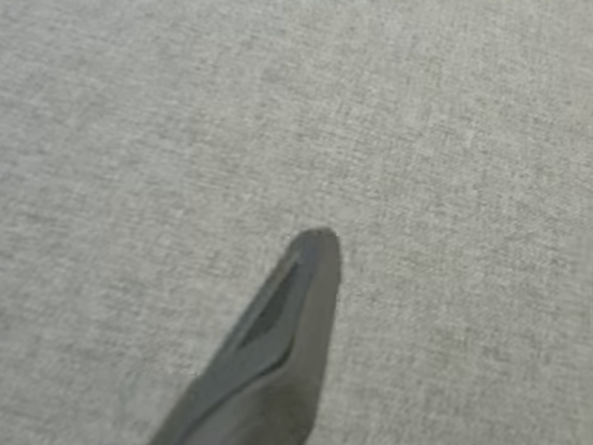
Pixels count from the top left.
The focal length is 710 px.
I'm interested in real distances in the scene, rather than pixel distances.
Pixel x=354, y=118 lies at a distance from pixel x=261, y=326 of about 3.3in.
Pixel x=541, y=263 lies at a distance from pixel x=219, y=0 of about 4.0in.
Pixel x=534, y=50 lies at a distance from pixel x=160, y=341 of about 4.8in.
